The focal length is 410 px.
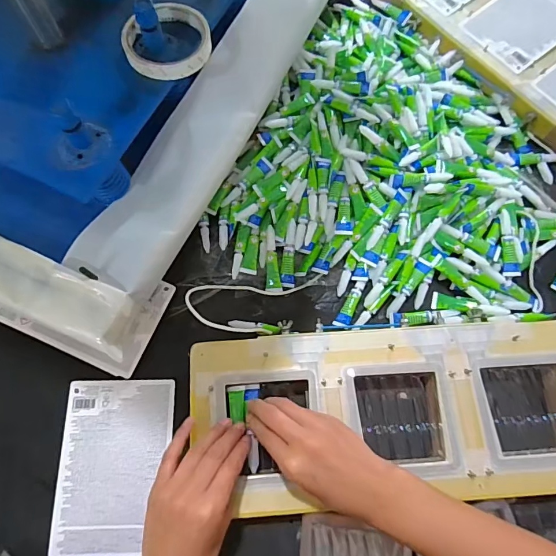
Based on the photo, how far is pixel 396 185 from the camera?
1.654 ft

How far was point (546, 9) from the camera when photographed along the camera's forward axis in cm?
59.3

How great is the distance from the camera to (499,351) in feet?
1.497

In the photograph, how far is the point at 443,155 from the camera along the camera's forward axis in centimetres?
52.9

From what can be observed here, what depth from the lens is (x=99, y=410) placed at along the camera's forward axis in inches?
18.00

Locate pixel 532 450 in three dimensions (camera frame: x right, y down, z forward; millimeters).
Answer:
(258, 175, 435)

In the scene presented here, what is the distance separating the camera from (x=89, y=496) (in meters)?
0.434

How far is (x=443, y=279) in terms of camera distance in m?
0.505

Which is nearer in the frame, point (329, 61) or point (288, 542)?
point (288, 542)

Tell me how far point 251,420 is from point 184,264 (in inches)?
8.18

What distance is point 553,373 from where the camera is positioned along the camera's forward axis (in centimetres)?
45.4

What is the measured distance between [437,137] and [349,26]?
0.232 m

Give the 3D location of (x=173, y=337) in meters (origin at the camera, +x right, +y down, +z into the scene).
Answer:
(-0.122, 0.068, 0.484)

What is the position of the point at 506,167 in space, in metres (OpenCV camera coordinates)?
(0.305, -0.148, 0.554)

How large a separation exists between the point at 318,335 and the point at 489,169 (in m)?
0.319

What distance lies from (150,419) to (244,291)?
0.177 meters

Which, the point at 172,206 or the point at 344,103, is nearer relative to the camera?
the point at 172,206

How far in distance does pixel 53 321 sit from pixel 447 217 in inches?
17.97

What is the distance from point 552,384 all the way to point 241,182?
0.416 m

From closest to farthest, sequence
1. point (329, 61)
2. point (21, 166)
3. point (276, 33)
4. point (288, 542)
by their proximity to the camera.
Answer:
1. point (21, 166)
2. point (288, 542)
3. point (276, 33)
4. point (329, 61)

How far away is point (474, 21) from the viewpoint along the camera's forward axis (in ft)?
1.935

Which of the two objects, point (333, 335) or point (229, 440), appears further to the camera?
point (333, 335)

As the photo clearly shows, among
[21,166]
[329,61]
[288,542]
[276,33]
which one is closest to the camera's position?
[21,166]
